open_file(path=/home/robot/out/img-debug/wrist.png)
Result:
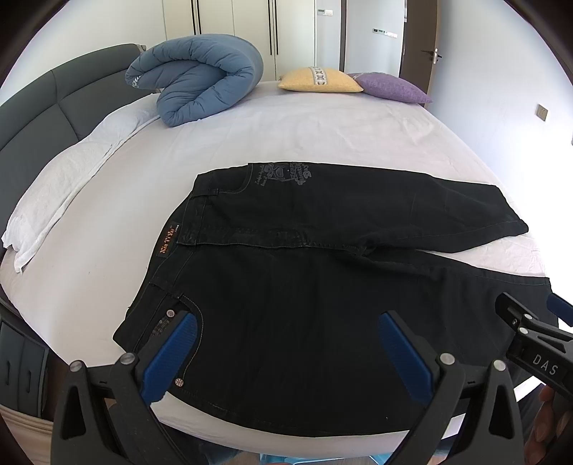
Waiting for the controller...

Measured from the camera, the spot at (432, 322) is 214 mm away.
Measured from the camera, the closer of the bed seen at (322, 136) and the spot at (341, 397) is the spot at (341, 397).
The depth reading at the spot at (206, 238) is 312 mm.
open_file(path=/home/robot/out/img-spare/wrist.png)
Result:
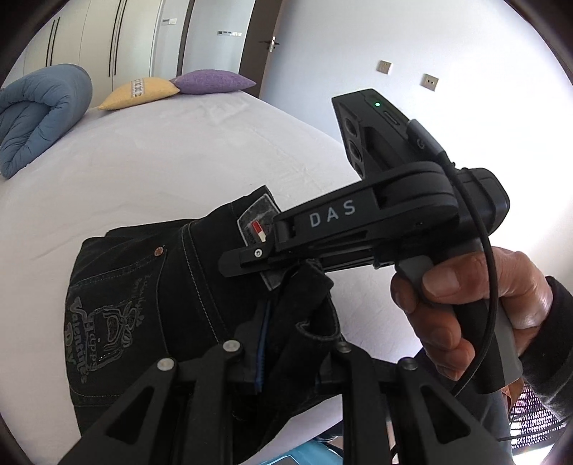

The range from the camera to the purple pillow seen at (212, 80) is 840 mm.
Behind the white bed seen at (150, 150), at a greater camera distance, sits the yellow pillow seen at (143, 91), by 257 mm.
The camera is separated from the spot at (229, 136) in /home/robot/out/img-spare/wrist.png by 507 mm.
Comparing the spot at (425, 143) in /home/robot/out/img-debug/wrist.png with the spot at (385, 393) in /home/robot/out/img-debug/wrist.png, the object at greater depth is the spot at (425, 143) in /home/robot/out/img-debug/wrist.png.
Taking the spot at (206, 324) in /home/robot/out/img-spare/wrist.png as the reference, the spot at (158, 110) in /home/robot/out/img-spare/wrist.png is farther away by 488 mm.
